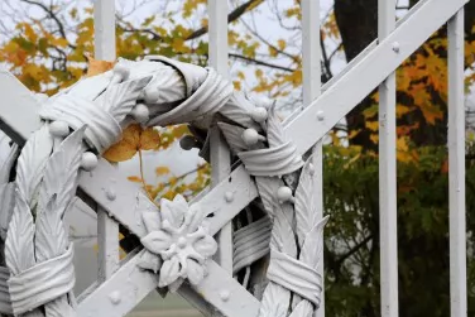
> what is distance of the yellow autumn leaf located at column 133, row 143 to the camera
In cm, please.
The depth is 138.8 cm.
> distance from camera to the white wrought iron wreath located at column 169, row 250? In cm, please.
It's about 138.2 cm away.
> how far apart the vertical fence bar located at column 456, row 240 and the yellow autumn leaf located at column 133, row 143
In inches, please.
It comes to 21.7 in.
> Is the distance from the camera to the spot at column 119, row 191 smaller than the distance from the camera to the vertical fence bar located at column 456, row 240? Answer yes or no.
yes
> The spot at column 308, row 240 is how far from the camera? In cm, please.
Close to 146.4 cm.
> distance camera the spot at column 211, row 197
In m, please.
About 1.431 m from the camera.
